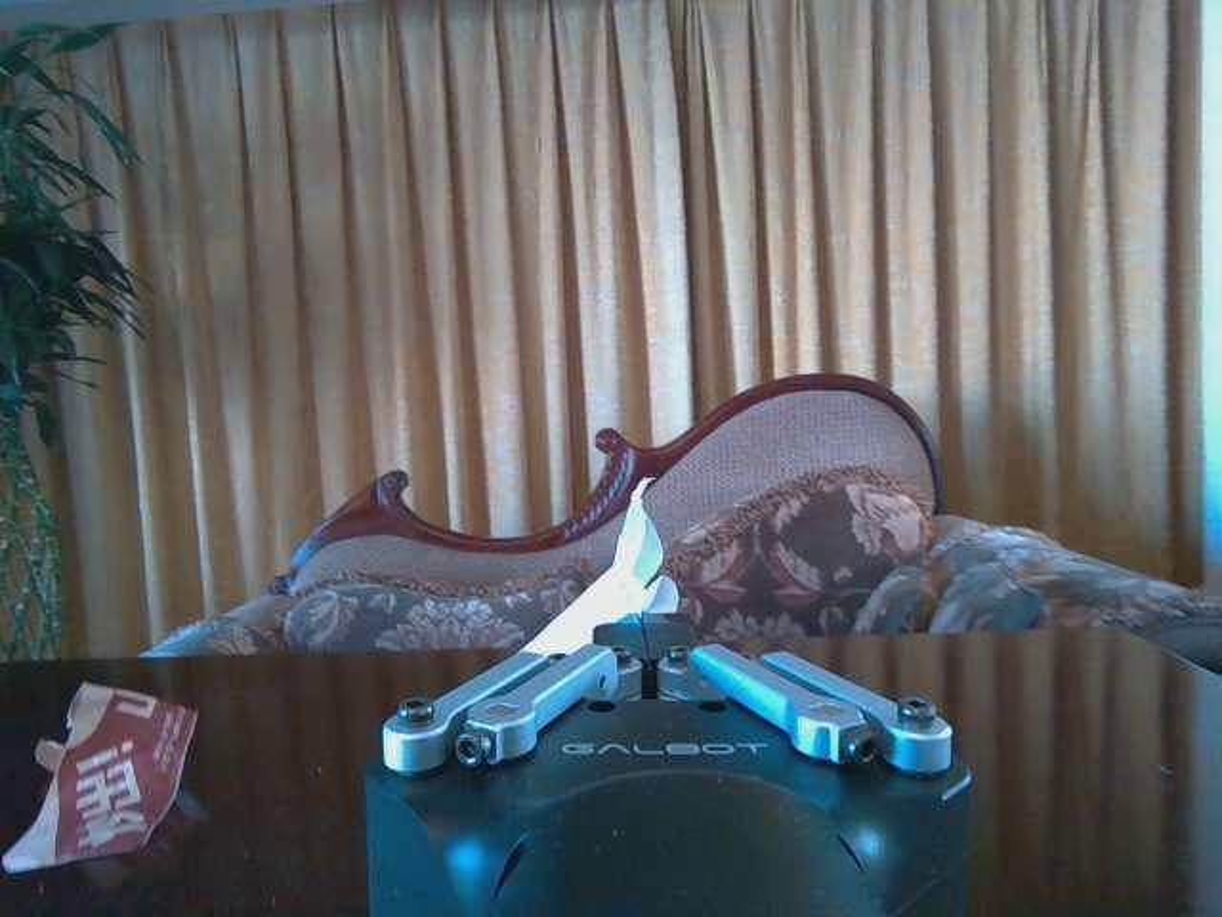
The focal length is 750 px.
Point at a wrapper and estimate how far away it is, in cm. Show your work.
Pixel: (104, 774)
Endpoints: (78, 861), (134, 692)
Size in the image = √((134 - 78)² + (861 - 692)²) = 178 px
True size ≈ 10.3 cm
Distance from the camera = focal length × true size / size in the image = 750 × 10.3 / 178 = 43.4 cm
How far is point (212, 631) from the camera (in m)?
1.588
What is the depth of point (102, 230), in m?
2.460
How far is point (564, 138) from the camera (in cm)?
235.6
